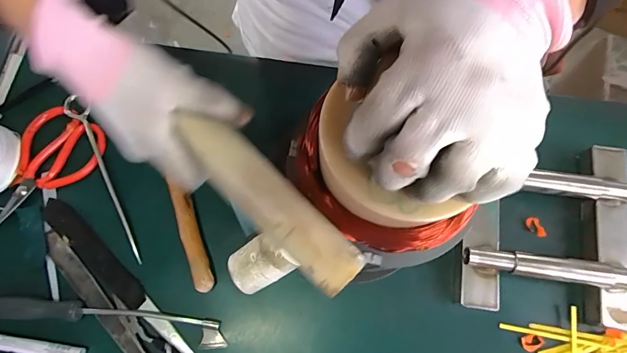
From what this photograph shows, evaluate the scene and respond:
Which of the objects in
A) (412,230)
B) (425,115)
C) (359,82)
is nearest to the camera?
(425,115)

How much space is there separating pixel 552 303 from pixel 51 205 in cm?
56.3

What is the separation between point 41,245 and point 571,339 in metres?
0.581

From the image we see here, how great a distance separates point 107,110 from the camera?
0.257m

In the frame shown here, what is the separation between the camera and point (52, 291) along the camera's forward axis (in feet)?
1.279

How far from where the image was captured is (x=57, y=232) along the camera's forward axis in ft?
1.319

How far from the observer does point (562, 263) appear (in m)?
0.378

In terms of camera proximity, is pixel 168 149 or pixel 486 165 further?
pixel 168 149

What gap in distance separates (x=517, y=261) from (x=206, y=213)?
0.334 meters

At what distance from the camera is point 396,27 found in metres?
0.192

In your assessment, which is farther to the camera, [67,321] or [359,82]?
[67,321]

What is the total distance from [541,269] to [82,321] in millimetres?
472

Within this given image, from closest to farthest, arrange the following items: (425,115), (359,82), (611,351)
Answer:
(425,115), (359,82), (611,351)

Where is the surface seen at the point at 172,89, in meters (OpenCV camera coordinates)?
(-0.097, -0.060, 0.256)

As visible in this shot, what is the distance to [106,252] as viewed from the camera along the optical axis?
403 millimetres

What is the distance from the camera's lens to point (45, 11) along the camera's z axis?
8.81 inches

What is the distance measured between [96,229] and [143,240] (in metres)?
0.054

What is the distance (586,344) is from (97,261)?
0.524 m

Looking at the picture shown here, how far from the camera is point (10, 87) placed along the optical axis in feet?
1.526

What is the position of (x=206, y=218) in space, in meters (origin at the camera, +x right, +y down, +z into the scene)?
(-0.123, 0.048, 0.422)

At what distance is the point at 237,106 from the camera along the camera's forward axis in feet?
0.878

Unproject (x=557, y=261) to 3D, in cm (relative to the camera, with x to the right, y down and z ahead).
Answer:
(24.8, 8.6, 37.7)

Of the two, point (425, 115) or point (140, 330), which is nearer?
point (425, 115)
